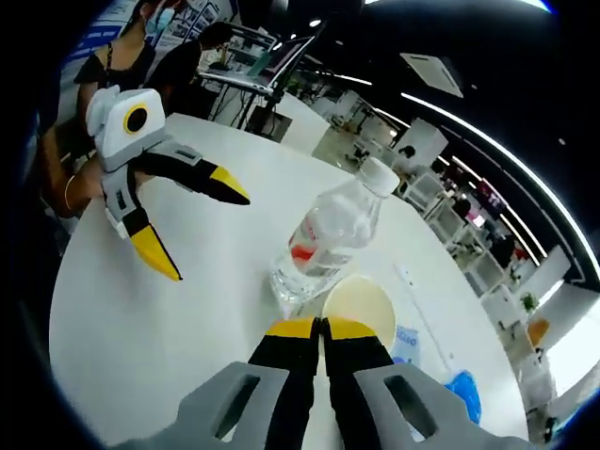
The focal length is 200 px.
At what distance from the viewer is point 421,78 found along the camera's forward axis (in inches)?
99.58

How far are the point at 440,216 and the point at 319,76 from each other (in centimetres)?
447.6

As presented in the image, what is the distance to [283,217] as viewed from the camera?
34.8 cm

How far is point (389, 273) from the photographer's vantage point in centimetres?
37.8

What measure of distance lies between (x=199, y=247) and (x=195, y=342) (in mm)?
115

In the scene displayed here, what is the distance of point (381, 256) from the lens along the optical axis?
414 millimetres

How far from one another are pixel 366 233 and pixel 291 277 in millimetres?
87

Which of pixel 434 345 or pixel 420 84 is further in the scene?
pixel 420 84

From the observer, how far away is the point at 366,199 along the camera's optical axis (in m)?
0.152

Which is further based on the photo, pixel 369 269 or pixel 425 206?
pixel 425 206

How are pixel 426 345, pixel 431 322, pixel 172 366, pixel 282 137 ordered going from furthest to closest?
pixel 282 137
pixel 431 322
pixel 426 345
pixel 172 366

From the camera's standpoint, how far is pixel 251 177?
39.2 centimetres

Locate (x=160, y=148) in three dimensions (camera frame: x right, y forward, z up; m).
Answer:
(-0.136, 0.149, 0.074)

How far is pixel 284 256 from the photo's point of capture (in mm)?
207

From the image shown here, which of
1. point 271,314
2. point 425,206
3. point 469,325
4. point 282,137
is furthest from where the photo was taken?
point 425,206

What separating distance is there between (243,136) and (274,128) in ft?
4.949

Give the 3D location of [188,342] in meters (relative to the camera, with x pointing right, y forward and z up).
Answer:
(-0.105, 0.140, -0.105)

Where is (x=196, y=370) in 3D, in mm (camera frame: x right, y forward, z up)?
(-95, 124, -125)

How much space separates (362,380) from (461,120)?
452.5 centimetres

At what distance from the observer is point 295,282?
197mm

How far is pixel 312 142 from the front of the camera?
6.794ft

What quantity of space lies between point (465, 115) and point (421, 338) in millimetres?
4296

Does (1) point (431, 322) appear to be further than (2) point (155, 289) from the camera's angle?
Yes
